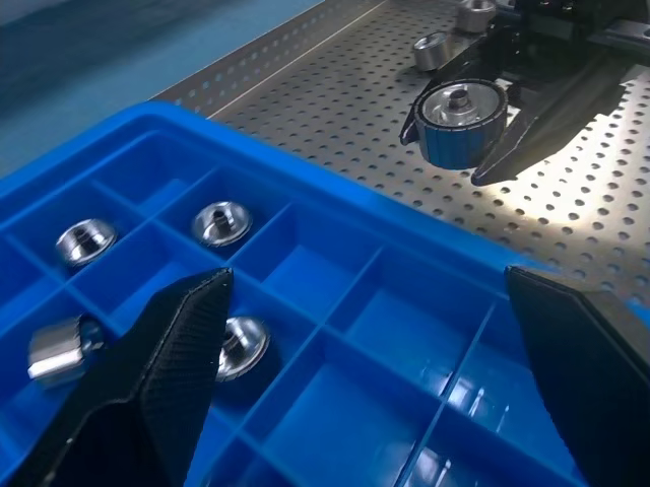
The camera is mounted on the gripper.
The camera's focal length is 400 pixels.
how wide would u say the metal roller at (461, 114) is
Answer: 3.4 cm
